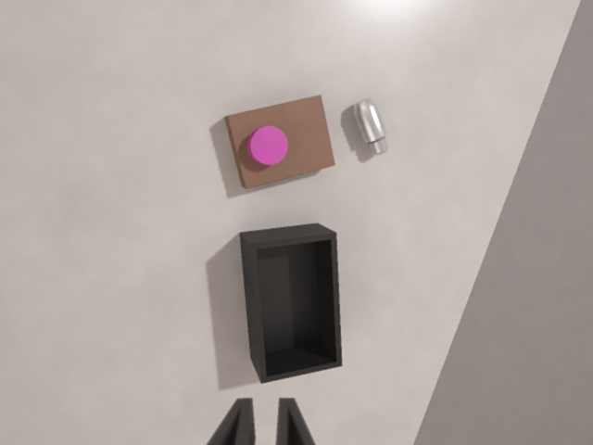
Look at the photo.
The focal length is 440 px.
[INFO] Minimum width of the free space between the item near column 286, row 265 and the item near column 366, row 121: 7.4 cm
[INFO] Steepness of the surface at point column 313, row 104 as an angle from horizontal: 0°
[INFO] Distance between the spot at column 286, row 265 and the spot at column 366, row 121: 13.7 cm
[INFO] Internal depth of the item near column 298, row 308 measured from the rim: 3.9 cm
